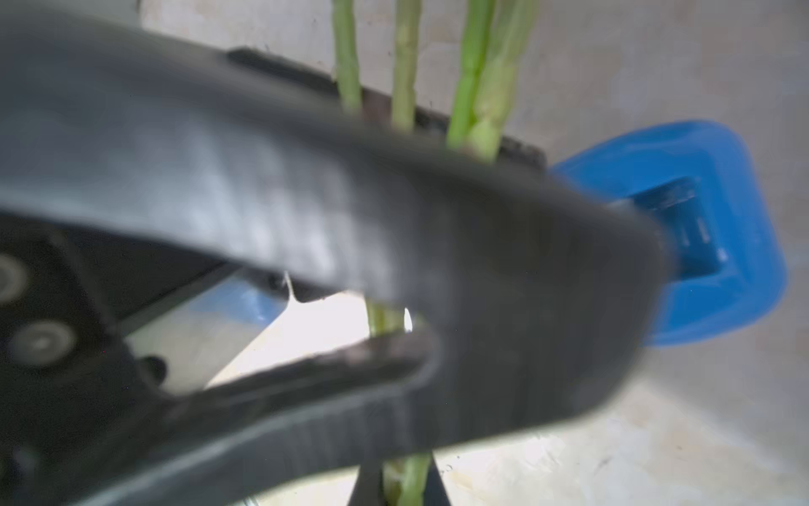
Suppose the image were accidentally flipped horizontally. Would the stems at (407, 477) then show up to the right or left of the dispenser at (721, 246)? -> right
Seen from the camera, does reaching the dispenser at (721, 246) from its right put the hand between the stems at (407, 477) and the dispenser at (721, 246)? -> no
